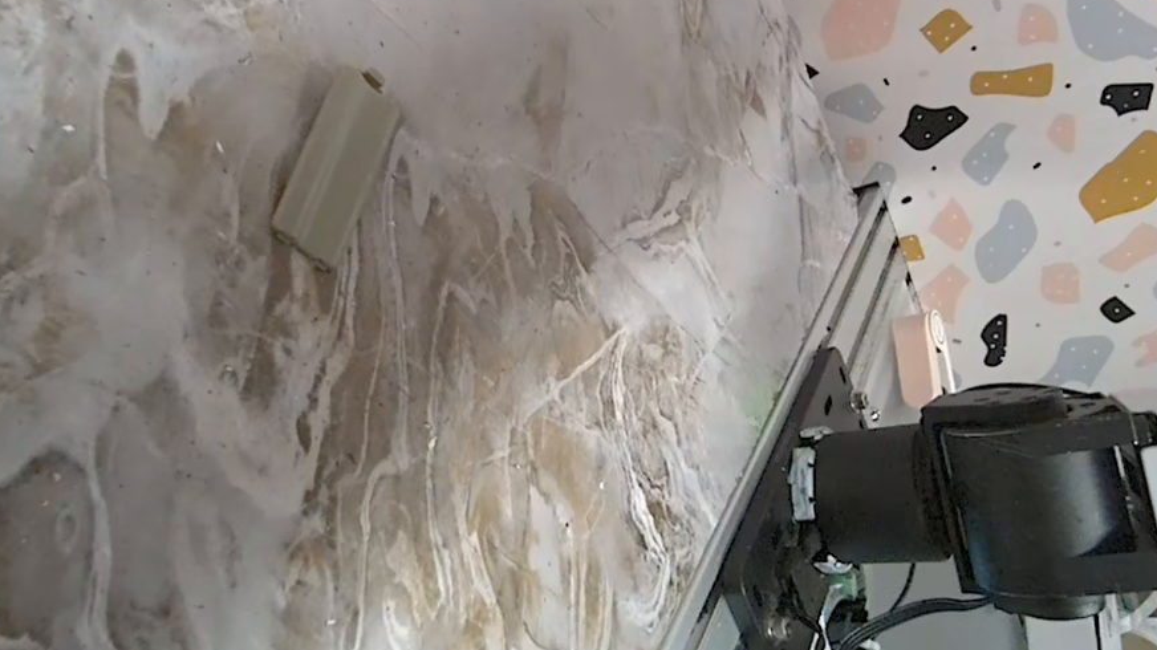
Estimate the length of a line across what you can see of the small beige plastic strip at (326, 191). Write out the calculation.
Real span ≈ 5.8 cm
Endpoints: (299, 252), (378, 80)
Span in the image = sqrt((378 - 299)^2 + (252 - 80)^2) = 189 px
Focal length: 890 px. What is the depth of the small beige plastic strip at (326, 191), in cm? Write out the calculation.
Depth = focal length * real span / span in the image = 890 * 5.8 / 189 = 27.3 cm
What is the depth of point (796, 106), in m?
0.585
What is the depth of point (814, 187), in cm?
57.8
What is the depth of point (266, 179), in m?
0.248
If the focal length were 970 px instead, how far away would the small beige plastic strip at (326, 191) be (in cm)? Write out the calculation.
Depth = focal length * real span / span in the image = 970 * 5.8 / 189 = 29.8 cm
